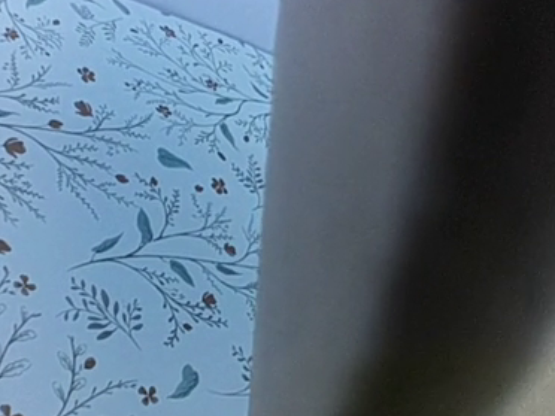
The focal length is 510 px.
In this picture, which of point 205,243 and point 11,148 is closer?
point 11,148

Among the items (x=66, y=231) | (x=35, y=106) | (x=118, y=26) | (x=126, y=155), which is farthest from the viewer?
(x=118, y=26)

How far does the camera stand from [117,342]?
0.28 meters

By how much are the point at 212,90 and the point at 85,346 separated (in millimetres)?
303

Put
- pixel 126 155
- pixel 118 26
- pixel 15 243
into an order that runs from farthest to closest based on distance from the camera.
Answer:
pixel 118 26 → pixel 126 155 → pixel 15 243

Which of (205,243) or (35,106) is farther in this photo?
(205,243)

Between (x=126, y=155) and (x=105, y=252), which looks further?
(x=126, y=155)

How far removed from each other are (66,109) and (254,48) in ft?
1.05

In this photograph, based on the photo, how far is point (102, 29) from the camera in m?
0.42

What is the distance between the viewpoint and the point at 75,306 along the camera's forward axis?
0.888 feet

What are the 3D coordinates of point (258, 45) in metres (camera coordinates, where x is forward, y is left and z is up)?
(0.618, 0.023, 0.205)

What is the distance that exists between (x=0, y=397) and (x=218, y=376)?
139 mm

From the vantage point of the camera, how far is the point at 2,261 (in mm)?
252

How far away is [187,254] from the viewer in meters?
0.35

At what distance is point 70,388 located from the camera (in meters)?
0.24

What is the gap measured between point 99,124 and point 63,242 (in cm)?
11.0

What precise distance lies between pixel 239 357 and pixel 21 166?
190 mm

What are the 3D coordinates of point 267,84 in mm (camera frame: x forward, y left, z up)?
(580, 11, 144)

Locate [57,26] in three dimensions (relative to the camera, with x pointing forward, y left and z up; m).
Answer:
(0.385, 0.186, 0.154)

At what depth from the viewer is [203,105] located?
466mm

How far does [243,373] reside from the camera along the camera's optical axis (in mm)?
326

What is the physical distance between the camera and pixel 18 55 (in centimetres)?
33.7

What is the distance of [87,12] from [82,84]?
10.1 centimetres
